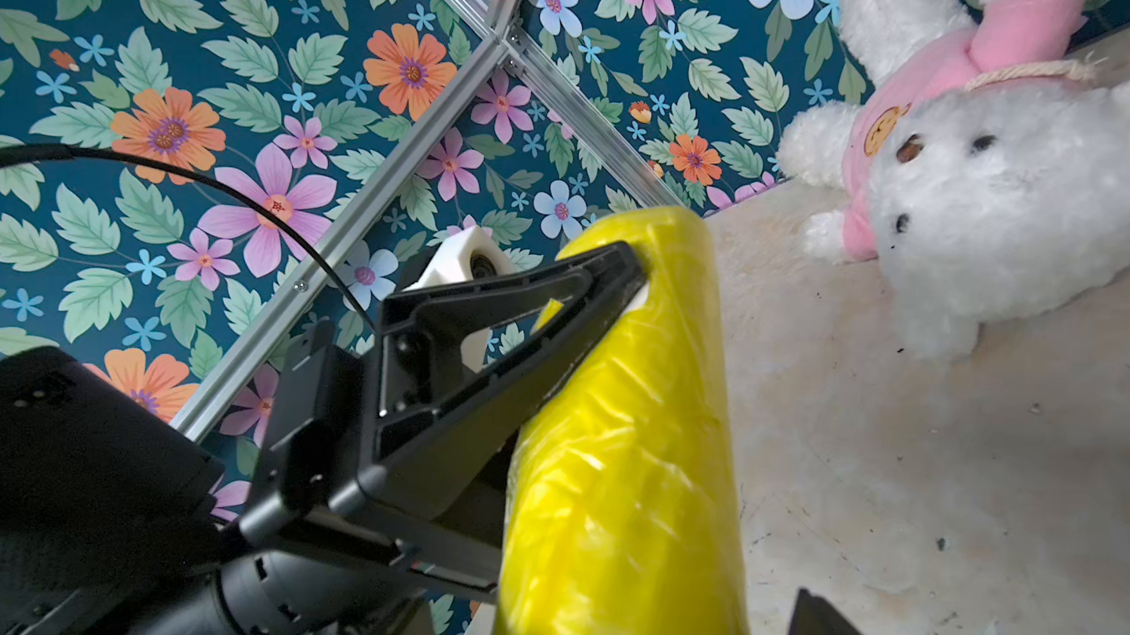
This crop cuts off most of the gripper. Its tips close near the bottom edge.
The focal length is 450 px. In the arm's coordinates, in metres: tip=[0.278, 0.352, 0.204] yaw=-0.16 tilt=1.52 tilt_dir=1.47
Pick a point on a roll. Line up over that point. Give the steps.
Roll: pixel (623, 495)
Where the gripper would land: below the image
Offset right in the image ≈ 0.017 m
Offset up in the image ≈ 0.012 m
Image right, in the arm's axes = (cos(yaw), sin(yaw)) = (cos(-0.16), sin(-0.16)) = (0.987, -0.159)
Image up, in the arm's axes = (-sin(yaw), cos(yaw)) = (0.159, 0.987)
Move = offset right × image right + offset up × image up = 0.017 × (0.987, -0.159) + 0.012 × (0.159, 0.987) = (0.019, 0.009) m
Goal = tip + move = (0.278, 0.352) + (0.019, 0.009) = (0.297, 0.361) m
Length of the move = √(0.019² + 0.009²) = 0.021 m
Lined up to begin with (within 0.02 m)? 0.021 ≥ 0.02, so no
